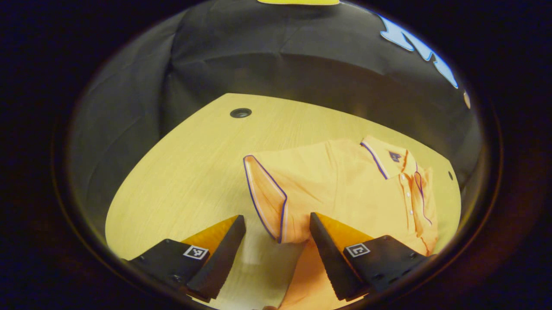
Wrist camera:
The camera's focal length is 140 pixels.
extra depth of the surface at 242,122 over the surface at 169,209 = 16.5 cm.
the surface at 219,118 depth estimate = 32.7 cm.
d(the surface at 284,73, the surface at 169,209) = 48.0 cm.
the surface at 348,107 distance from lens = 38.3 cm.
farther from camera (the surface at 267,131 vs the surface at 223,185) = The surface at 267,131.
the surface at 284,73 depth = 36.3 cm.
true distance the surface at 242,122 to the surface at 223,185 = 18.6 cm.
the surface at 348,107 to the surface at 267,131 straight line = 29.7 cm.
